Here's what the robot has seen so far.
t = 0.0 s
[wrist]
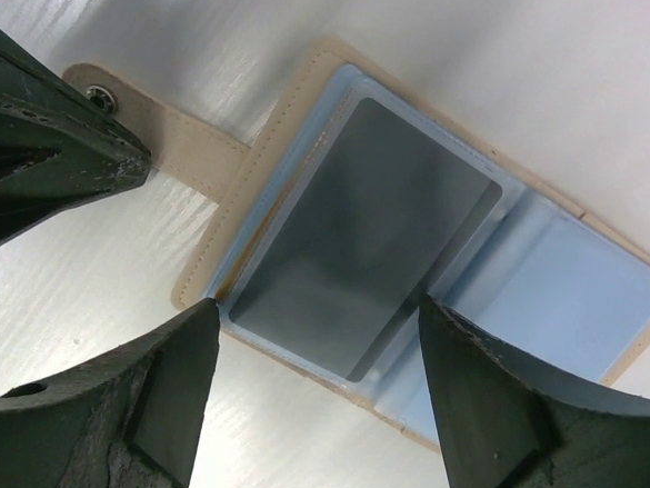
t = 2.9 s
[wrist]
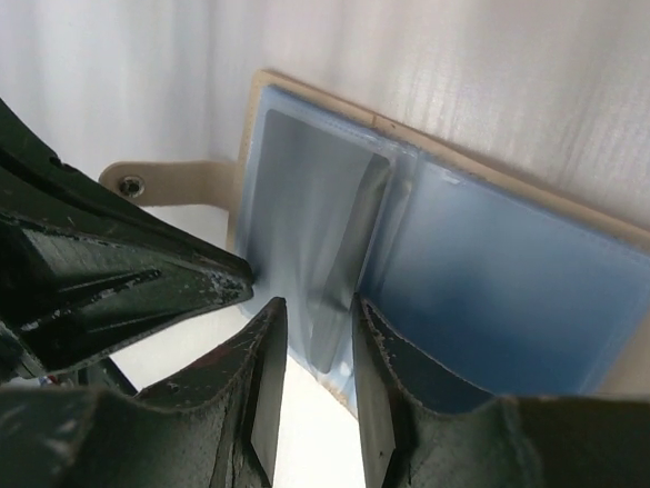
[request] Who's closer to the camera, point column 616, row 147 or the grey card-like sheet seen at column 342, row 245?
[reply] Point column 616, row 147
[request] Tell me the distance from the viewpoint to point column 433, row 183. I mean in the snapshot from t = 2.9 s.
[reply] ~0.126 m
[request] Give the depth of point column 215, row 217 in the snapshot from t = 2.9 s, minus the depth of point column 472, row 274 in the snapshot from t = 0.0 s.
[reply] 0.059 m
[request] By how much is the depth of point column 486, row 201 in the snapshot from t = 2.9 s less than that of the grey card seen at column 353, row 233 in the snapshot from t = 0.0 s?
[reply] 0.027 m
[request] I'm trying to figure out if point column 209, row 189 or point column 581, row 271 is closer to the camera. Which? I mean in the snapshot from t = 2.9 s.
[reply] Point column 581, row 271
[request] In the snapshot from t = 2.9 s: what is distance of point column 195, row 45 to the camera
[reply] ~0.195 m
